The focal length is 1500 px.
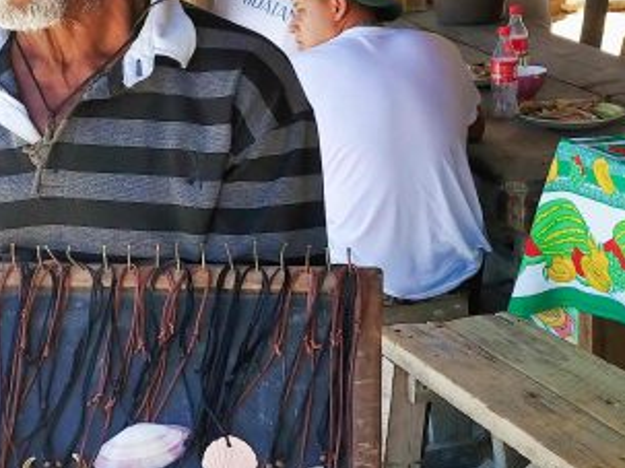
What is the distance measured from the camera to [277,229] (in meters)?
1.98

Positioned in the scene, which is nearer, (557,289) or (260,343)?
(260,343)

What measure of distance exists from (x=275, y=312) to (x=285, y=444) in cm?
17

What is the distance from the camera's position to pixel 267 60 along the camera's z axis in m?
1.98

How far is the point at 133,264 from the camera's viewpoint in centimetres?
184

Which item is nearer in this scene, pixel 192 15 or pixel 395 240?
pixel 192 15

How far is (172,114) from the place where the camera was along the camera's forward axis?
6.34 feet

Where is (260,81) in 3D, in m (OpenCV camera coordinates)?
(-0.07, -0.20, 1.96)

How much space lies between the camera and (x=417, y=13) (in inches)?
259

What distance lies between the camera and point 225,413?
174 centimetres

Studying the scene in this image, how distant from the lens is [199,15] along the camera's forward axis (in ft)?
6.58

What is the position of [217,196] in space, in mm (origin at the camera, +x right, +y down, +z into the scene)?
(-123, -48, 1937)

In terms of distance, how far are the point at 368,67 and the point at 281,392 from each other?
205 centimetres

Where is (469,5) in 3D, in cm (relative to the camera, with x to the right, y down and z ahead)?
(62, -90, 597)

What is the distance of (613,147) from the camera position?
3.64m

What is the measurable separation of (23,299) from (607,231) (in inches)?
79.2

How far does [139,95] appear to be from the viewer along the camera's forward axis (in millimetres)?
1929

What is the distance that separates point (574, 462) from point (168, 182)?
1258 millimetres

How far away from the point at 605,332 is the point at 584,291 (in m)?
0.17

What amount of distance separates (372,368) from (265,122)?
0.39 meters

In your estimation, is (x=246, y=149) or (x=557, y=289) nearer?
(x=246, y=149)
